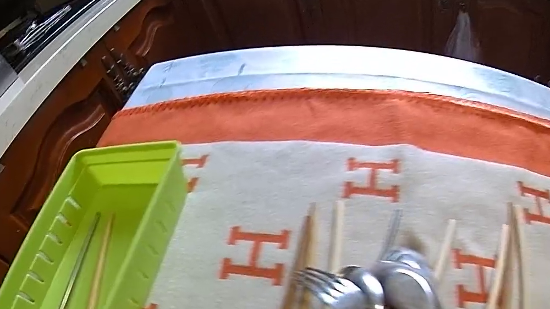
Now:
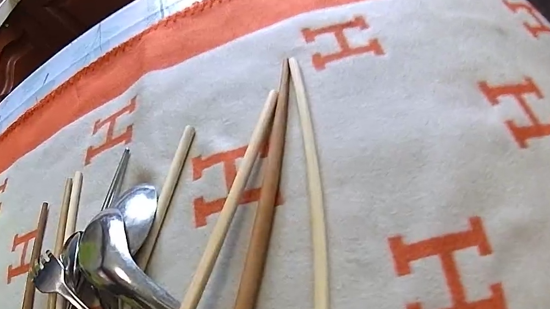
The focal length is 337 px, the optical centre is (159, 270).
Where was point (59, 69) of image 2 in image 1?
[261, 68]
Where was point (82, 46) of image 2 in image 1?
[293, 60]
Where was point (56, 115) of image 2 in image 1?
[283, 121]
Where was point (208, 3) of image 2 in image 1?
[445, 103]
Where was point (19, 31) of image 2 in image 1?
[167, 0]
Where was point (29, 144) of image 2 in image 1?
[242, 133]
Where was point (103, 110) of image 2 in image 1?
[357, 151]
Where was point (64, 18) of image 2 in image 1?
[210, 8]
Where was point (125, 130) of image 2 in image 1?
[390, 187]
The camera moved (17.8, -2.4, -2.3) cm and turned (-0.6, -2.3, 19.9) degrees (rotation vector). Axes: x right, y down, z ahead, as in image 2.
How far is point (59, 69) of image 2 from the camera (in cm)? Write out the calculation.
Same point in image 1: (261, 68)
Lens distortion: too large to triangulate
Depth ~ 36.0 cm
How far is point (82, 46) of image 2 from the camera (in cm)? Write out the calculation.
Same point in image 1: (293, 60)
Lens distortion: too large to triangulate
Depth ~ 34.9 cm
